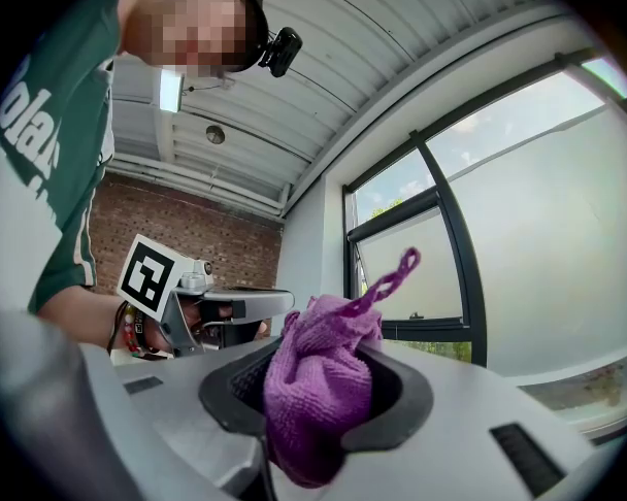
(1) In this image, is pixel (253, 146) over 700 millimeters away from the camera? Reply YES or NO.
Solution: YES
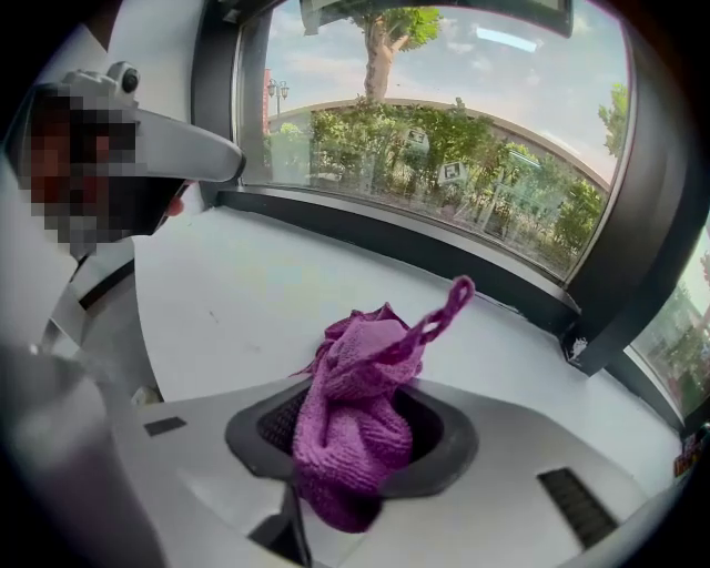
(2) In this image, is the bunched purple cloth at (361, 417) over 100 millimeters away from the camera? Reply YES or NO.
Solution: NO
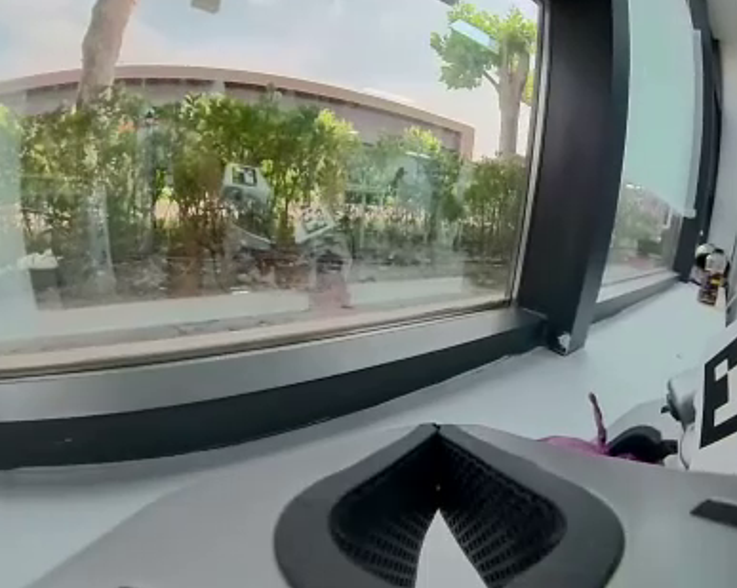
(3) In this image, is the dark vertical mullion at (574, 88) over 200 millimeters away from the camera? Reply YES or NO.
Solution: YES
